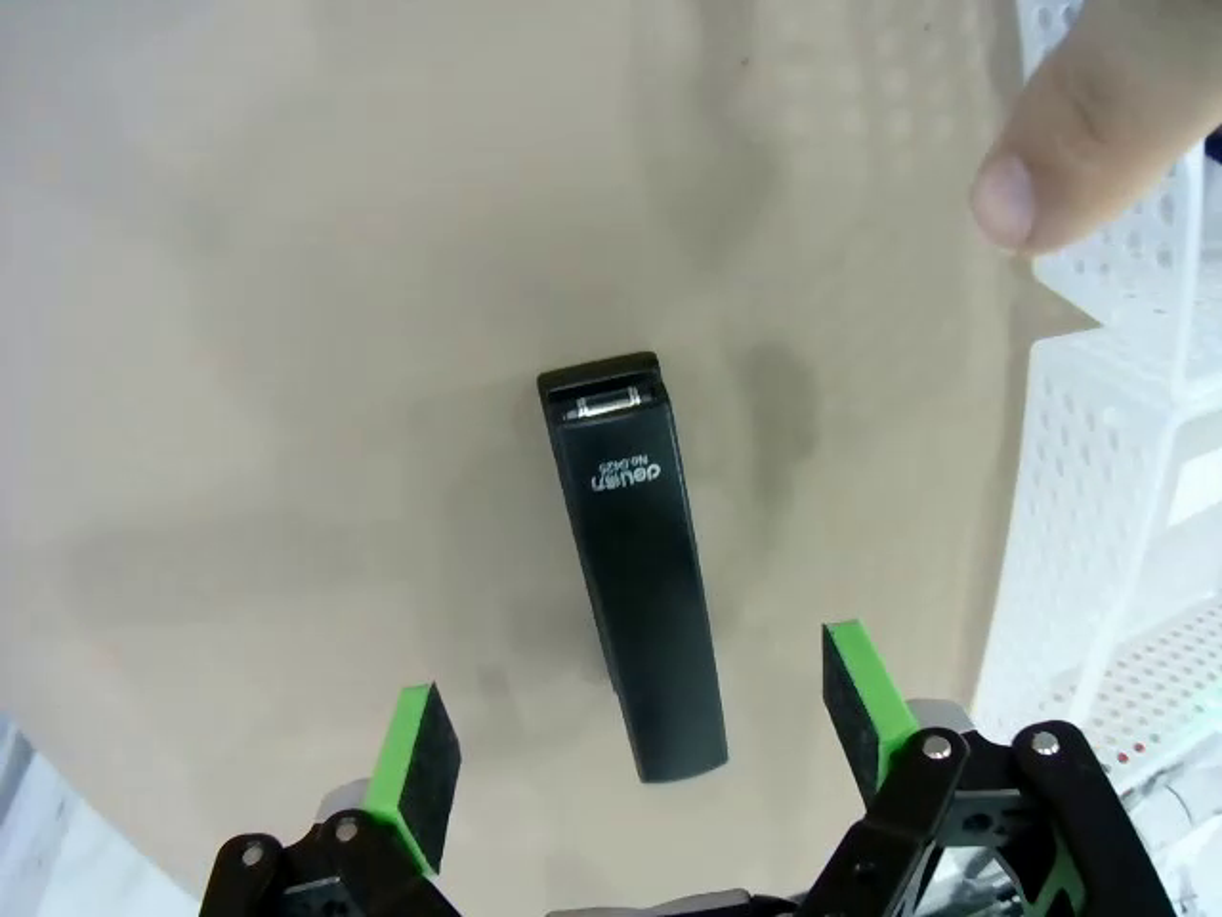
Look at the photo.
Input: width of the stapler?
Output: Around 28 mm
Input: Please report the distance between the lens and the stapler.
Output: Around 165 mm
